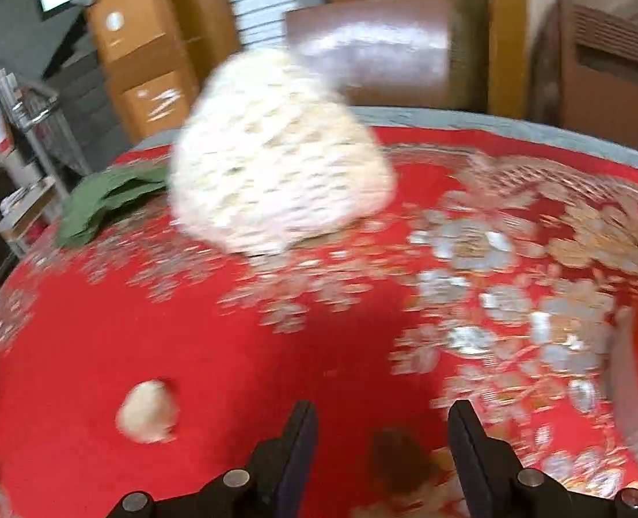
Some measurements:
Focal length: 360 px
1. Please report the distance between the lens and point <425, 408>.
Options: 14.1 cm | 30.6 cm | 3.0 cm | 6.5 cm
14.1 cm
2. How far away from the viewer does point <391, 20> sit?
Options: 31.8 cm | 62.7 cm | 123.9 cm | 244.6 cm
62.7 cm
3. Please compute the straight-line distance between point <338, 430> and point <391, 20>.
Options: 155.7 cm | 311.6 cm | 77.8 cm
77.8 cm
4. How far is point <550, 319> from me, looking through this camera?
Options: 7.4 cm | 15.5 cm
15.5 cm
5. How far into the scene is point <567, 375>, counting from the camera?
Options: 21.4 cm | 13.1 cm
13.1 cm
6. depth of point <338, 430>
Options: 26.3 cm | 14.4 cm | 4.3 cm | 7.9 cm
14.4 cm
